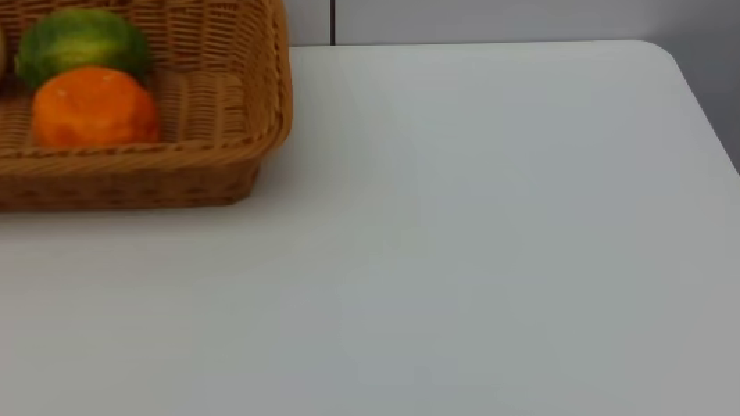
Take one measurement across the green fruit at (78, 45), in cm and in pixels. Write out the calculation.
Physical size ~ 8.3 cm
Edges: (16, 51), (146, 40)
Size in pixels = sqrt((146 - 16)**2 + (51 - 40)**2) = 130 px
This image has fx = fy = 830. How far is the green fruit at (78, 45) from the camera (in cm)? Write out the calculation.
Distance = focal length * physical size / size in pixels = 830 * 8.3 / 130 = 53.0 cm
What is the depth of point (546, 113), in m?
0.625
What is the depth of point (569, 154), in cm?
59.0
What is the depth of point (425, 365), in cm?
45.9
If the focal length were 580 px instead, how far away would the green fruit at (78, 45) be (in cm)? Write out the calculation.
Distance = focal length * physical size / size in pixels = 580 * 8.3 / 130 = 37.0 cm
